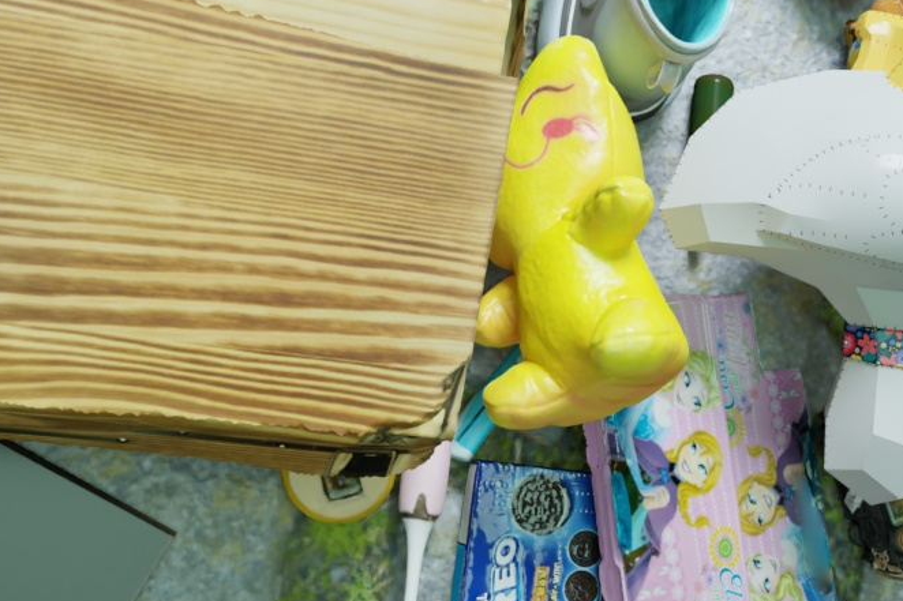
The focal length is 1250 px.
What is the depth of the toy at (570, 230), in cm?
64.4
